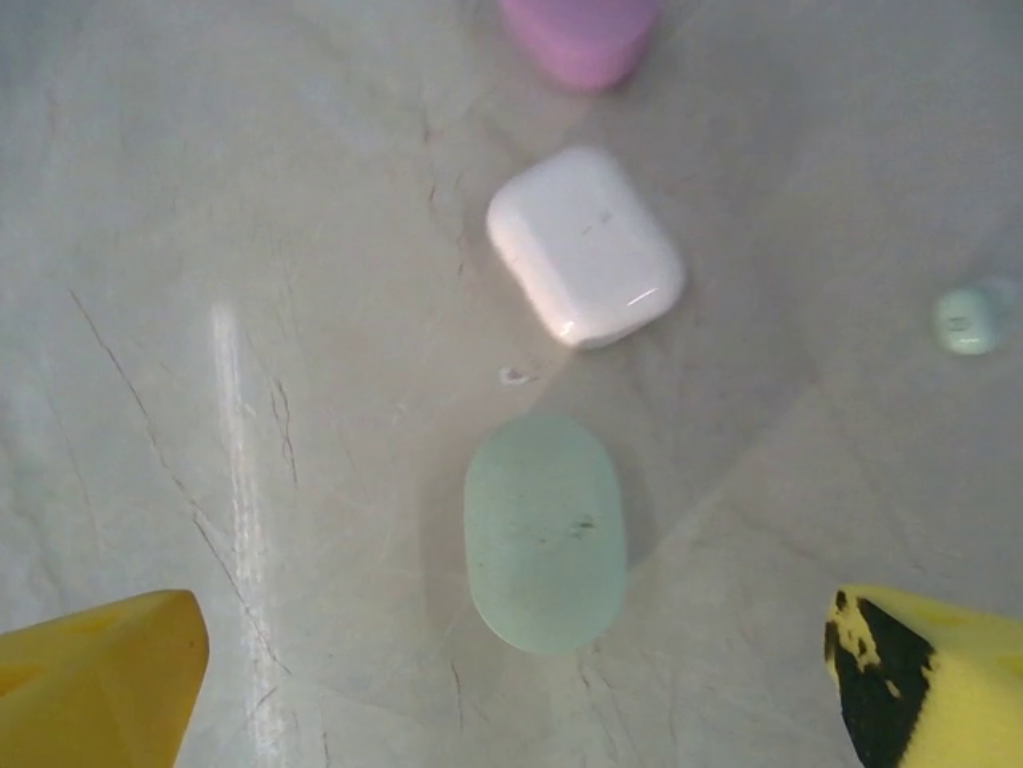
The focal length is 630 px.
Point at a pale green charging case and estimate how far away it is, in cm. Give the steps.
Position in the image: (544, 532)
Edges: (533, 415), (556, 652)
Span in pixels = sqrt((556 - 533)**2 + (652 - 415)**2) = 238 px
True span ~ 6.0 cm
Depth = focal length * true span / span in pixels = 630 * 6.0 / 238 = 15.9 cm
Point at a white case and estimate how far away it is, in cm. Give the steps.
Position in the image: (585, 244)
Edges: (532, 167), (637, 329)
Span in pixels = sqrt((637 - 532)**2 + (329 - 167)**2) = 193 px
True span ~ 5.7 cm
Depth = focal length * true span / span in pixels = 630 * 5.7 / 193 = 18.6 cm
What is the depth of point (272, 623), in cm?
17.5
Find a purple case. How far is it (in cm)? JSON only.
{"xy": [579, 36], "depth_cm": 19.2}
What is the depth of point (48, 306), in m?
0.198
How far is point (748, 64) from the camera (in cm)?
21.5
